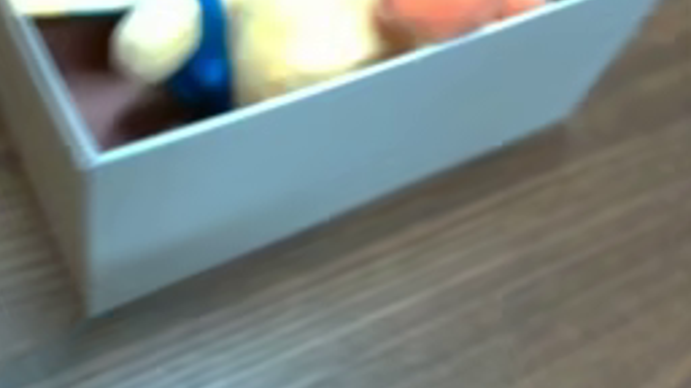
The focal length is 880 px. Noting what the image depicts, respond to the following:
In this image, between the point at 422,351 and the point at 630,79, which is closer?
the point at 422,351

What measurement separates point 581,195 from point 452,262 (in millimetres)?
61

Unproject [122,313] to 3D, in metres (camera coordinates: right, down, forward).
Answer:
(-0.066, 0.035, 0.262)

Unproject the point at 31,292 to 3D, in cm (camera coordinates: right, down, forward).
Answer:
(-9.2, 2.9, 25.9)

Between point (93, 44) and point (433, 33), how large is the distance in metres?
0.139

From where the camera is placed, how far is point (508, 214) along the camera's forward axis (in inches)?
12.24

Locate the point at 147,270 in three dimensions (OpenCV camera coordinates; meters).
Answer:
(-0.056, 0.021, 0.249)

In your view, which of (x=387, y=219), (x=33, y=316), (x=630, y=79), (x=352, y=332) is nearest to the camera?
(x=33, y=316)

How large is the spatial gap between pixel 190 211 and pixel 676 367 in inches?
6.84

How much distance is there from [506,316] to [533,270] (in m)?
0.021

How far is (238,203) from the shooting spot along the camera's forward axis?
0.238m

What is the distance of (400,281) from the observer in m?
0.289

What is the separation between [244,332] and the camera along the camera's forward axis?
0.269m

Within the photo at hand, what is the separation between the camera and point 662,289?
31.1 centimetres

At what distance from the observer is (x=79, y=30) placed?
0.984 feet

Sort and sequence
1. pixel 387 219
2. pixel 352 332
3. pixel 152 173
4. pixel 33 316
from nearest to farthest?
pixel 152 173
pixel 33 316
pixel 352 332
pixel 387 219

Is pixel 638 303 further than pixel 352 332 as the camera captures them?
Yes

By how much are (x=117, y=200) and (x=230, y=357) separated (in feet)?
0.269

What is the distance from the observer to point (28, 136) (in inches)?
9.43

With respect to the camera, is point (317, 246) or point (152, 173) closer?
point (152, 173)

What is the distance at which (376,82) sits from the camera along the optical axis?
0.215 m

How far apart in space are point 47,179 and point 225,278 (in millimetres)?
66

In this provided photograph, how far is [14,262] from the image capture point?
26.2 centimetres
